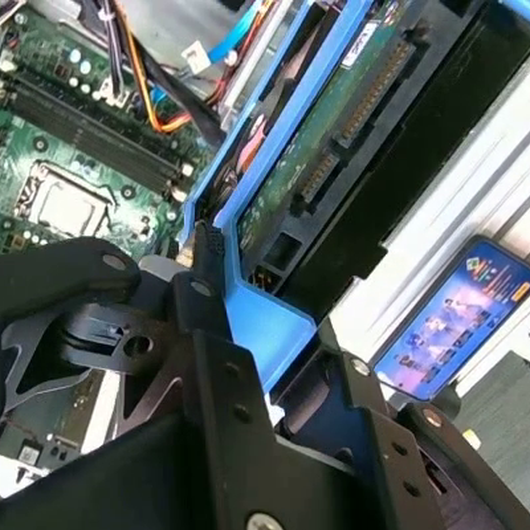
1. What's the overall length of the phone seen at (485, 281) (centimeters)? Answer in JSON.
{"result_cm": 16.2}
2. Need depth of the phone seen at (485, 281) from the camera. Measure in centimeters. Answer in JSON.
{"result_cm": 46.3}
